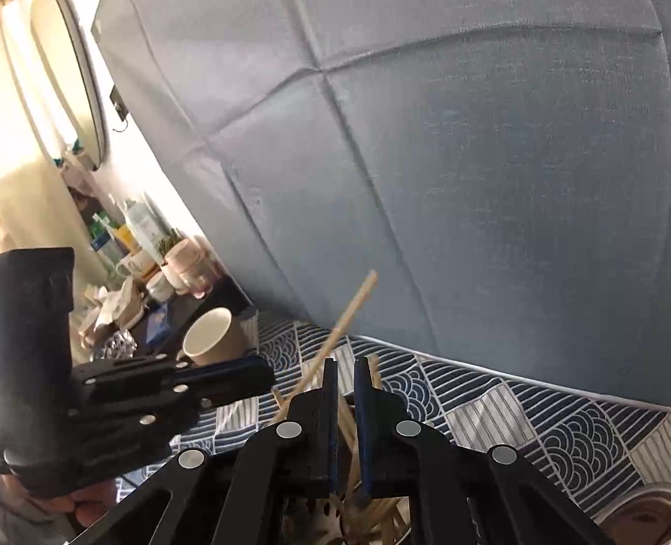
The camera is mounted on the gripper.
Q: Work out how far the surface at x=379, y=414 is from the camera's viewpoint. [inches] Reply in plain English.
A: In this image, the depth of the surface at x=379, y=414 is roughly 3.3 in.
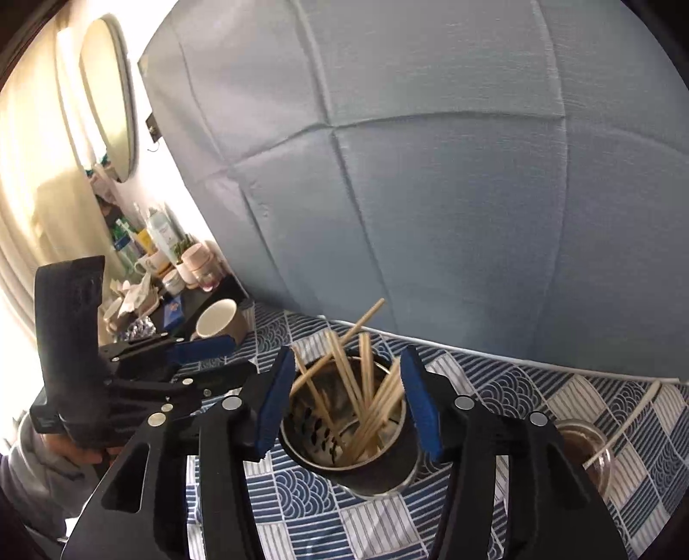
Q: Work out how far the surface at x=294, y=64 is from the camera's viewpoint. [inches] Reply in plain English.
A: In this image, the depth of the surface at x=294, y=64 is roughly 7.2 in.
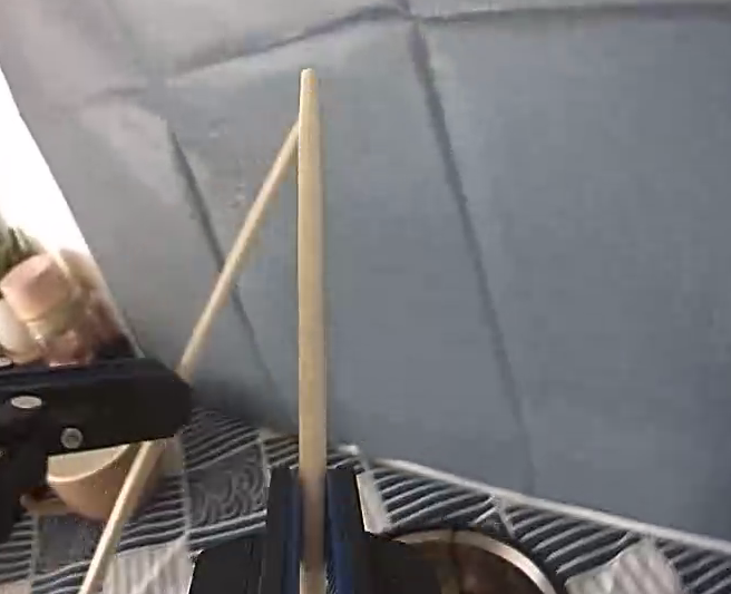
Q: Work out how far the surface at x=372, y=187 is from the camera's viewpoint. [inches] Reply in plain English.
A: In this image, the depth of the surface at x=372, y=187 is roughly 13.5 in.
